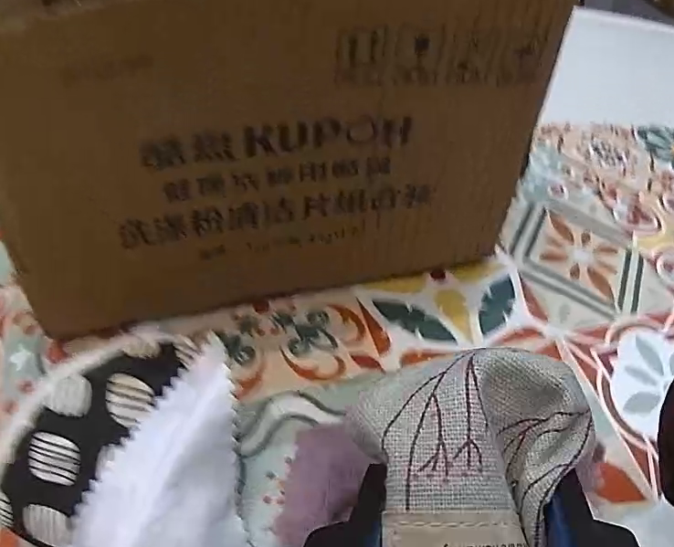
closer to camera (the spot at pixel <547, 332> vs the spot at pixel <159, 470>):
the spot at pixel <159, 470>
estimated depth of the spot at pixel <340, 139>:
0.21 m
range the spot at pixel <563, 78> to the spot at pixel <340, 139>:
0.37 m
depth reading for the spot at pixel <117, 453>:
0.18 m
